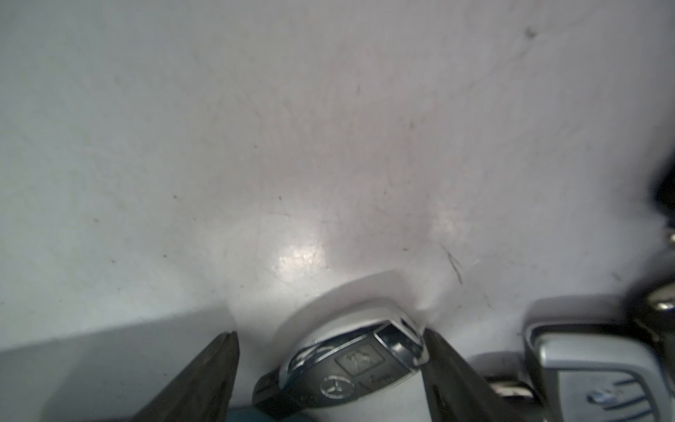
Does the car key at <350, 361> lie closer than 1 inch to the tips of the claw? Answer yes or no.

yes

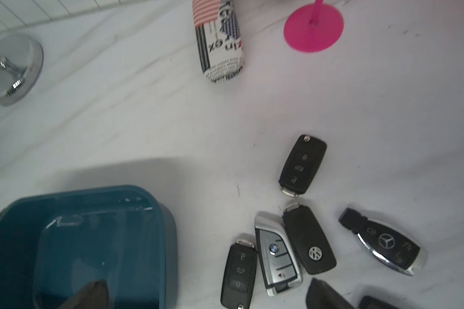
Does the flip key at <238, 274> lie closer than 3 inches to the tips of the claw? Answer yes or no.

no

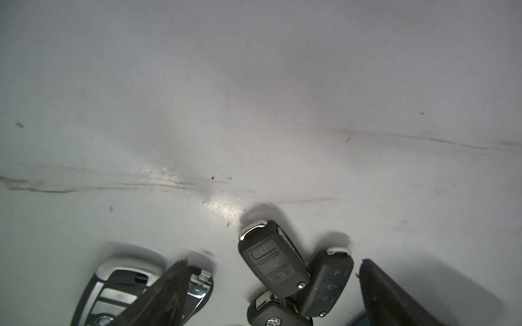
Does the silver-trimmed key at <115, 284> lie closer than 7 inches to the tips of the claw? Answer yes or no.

yes

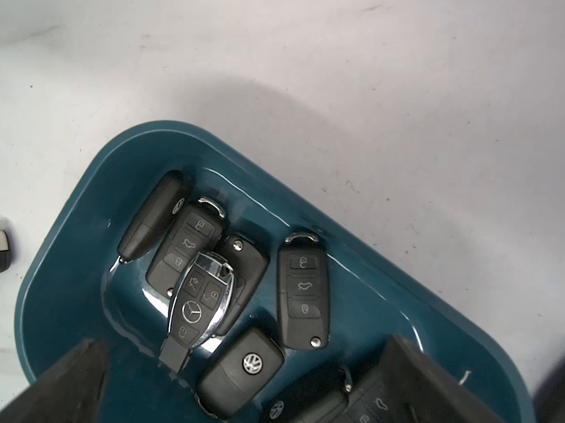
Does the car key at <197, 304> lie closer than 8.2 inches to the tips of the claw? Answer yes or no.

yes

